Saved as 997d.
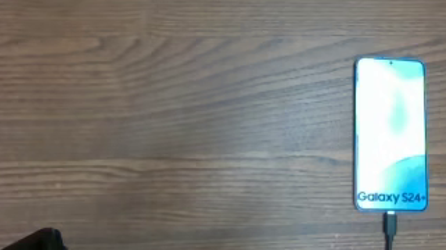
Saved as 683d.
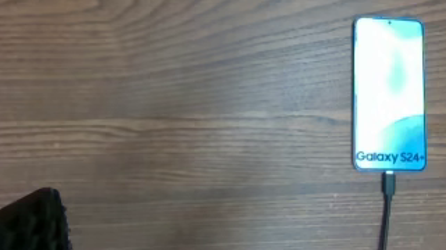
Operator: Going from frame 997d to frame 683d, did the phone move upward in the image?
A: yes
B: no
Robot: A
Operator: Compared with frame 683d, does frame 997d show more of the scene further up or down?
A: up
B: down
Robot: A
